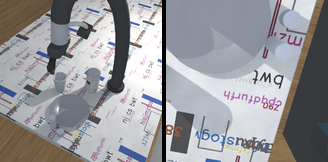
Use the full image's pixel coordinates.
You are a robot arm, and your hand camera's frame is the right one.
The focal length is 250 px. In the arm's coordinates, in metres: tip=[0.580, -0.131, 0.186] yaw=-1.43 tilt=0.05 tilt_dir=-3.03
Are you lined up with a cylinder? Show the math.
Cylinder: pixel (278, 48)
Going straight down, the gripper lands at: (220, 46)
Offset right in the picture ~ 0.083 m
Offset up in the picture ~ 0.011 m
Picture right, in the arm's axes = (cos(yaw), sin(yaw)) = (cos(-1.43), sin(-1.43)) = (0.140, -0.990)
Picture up, in the arm's axes = (-sin(yaw), cos(yaw)) = (0.990, 0.140)
Move = offset right * picture right + offset up * picture up = 0.083 * (0.140, -0.990) + 0.011 * (0.990, 0.140) = (0.023, -0.081) m
New position = tip + move = (0.580, -0.131) + (0.023, -0.081) = (0.603, -0.212) m
Length of the move = sqrt(0.023**2 + (-0.081)**2) = 0.084 m
Lined up (within 0.02 m)? 0.084 >= 0.02, so no
